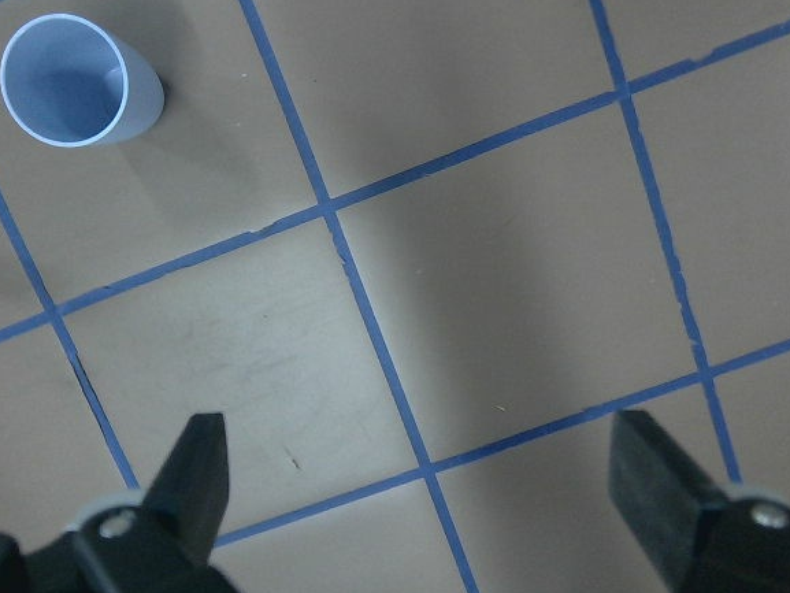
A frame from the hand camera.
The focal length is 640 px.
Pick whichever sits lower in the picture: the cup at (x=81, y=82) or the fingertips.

The fingertips are lower in the picture.

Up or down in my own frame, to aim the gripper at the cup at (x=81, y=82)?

It's up.

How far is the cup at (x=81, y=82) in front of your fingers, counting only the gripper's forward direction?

33.6 centimeters or so.

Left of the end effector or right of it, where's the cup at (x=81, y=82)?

Left for the cup at (x=81, y=82).

